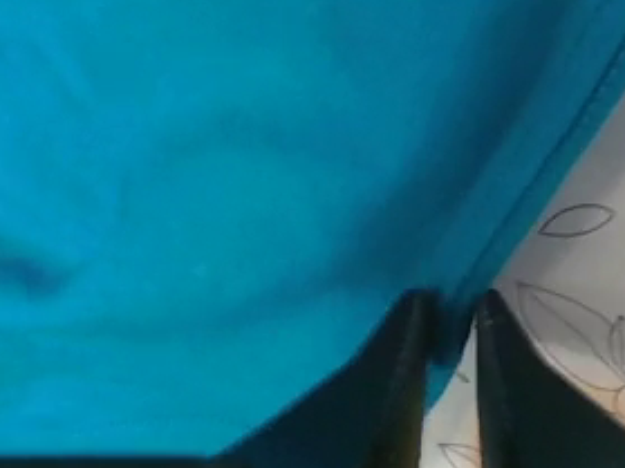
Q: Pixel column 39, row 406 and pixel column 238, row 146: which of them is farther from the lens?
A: Pixel column 39, row 406.
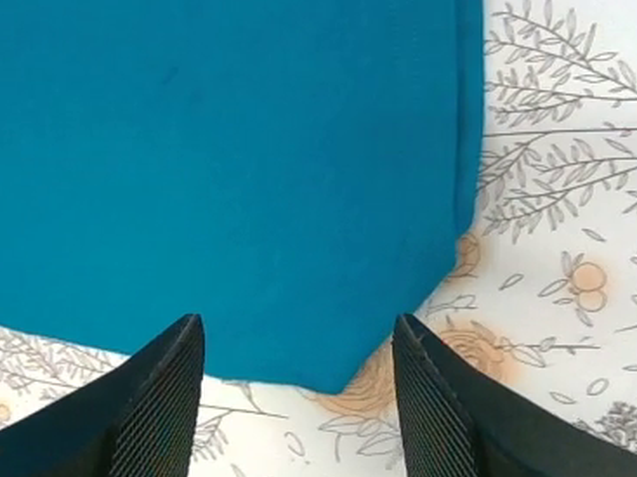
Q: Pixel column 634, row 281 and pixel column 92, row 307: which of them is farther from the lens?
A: Pixel column 92, row 307.
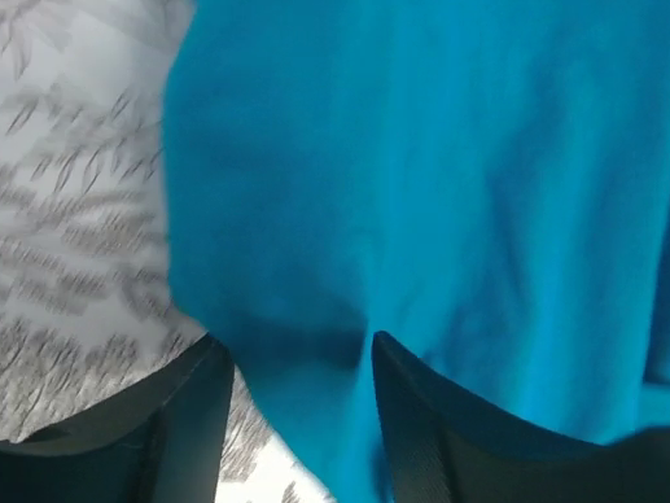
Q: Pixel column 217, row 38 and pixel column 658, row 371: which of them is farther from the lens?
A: Pixel column 658, row 371.
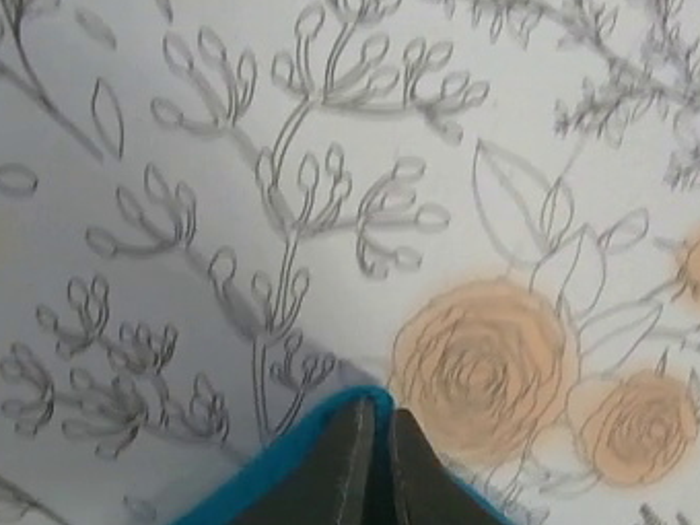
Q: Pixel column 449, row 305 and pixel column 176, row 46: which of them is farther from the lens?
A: Pixel column 449, row 305.
